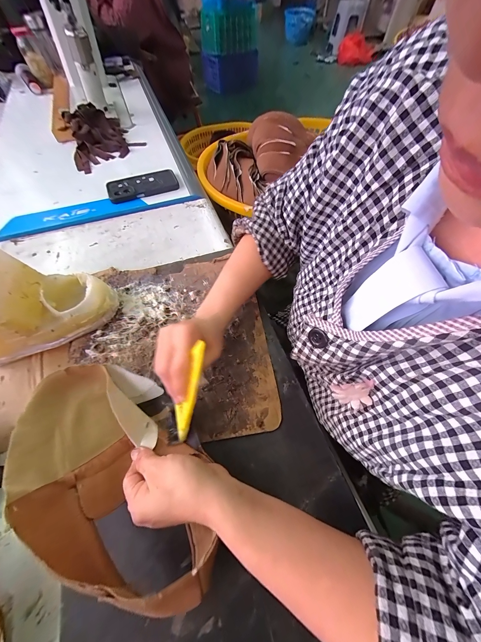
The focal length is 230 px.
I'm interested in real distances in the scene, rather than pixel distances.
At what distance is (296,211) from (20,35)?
113.1 cm

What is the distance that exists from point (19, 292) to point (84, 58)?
0.757 meters

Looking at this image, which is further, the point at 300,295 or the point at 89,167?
the point at 89,167

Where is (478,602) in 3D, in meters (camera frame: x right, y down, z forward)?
(0.126, 0.149, 0.120)

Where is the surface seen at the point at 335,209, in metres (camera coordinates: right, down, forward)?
(0.095, -0.111, 0.227)

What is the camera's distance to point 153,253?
472 mm

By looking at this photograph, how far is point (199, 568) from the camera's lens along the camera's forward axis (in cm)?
17.3

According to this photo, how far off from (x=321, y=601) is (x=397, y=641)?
0.133 ft

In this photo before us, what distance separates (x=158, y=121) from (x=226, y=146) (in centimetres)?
50.4

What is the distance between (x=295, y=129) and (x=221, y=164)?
0.197 metres

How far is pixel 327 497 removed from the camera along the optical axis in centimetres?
24.9

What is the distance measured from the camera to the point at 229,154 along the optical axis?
60.1cm

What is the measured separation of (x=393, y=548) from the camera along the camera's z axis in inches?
6.62

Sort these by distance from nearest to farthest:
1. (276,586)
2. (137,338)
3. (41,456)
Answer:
(276,586) → (41,456) → (137,338)

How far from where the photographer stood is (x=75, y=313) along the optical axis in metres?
0.307

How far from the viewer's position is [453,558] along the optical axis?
0.440 feet

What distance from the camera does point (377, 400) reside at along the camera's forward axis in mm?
191

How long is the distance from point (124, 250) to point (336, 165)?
0.425 m

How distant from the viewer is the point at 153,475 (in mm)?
197

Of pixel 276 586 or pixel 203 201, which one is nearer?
pixel 276 586

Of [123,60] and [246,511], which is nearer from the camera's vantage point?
[246,511]

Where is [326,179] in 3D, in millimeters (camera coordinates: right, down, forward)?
(79, -129, 208)

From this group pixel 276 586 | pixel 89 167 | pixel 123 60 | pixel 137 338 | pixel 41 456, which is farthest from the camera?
pixel 123 60
